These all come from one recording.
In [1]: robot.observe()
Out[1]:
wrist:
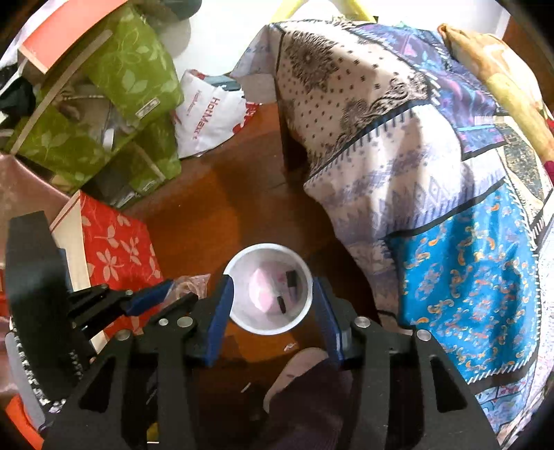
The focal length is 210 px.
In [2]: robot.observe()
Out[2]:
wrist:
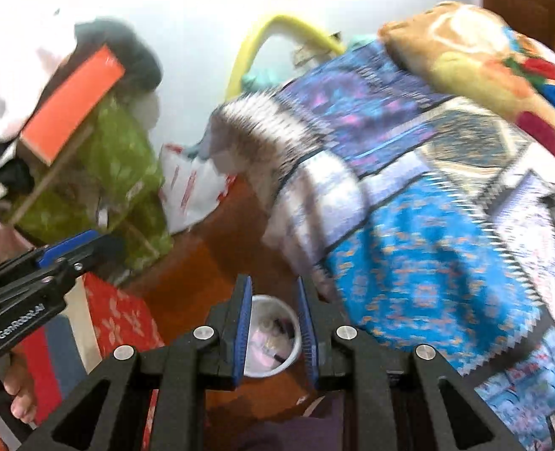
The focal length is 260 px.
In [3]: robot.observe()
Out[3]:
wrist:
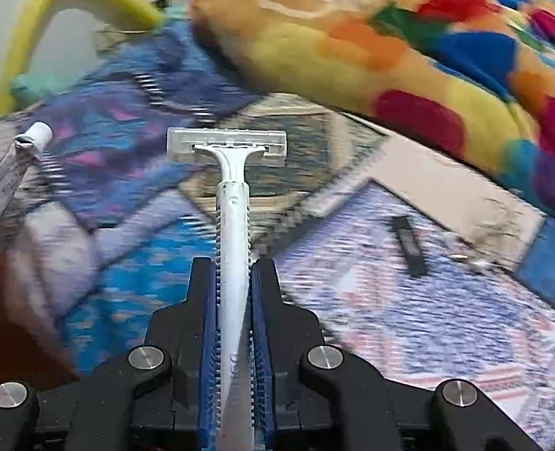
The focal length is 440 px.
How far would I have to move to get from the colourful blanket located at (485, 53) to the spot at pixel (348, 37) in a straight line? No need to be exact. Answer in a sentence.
I get 0.22 m.
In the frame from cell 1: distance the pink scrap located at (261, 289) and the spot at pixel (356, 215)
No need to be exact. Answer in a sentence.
It comes to 0.40 m.
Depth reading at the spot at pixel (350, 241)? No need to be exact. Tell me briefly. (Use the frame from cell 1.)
About 0.27 m.
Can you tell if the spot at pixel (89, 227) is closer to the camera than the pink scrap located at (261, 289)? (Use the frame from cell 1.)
Yes
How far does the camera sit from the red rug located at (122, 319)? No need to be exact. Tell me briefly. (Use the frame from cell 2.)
Estimated at 0.61 m.
